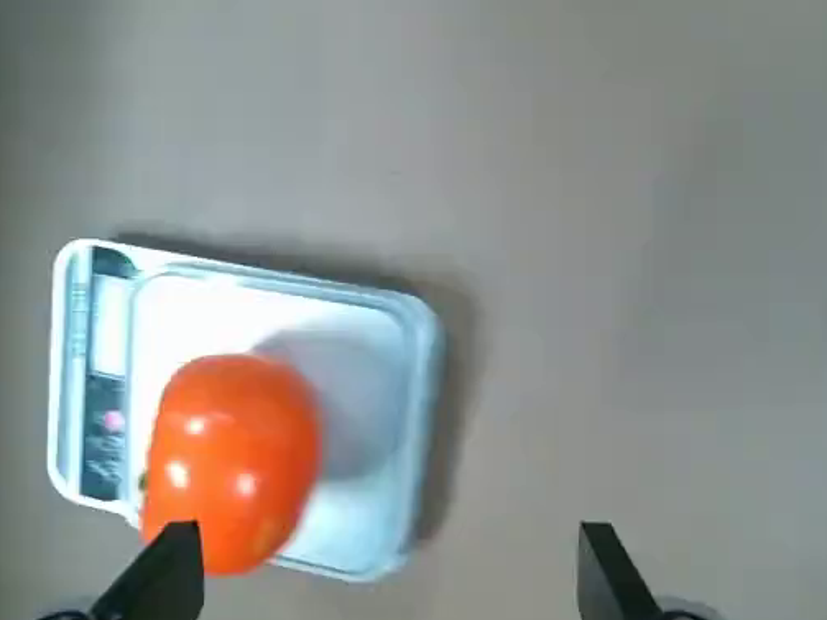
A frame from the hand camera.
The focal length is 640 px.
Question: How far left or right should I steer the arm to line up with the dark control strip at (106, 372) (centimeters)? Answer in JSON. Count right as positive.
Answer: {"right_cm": -15.9}

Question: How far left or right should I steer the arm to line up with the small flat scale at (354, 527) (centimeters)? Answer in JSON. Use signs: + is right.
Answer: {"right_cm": -2.8}

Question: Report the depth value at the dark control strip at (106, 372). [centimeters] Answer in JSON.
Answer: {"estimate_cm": 32.7}

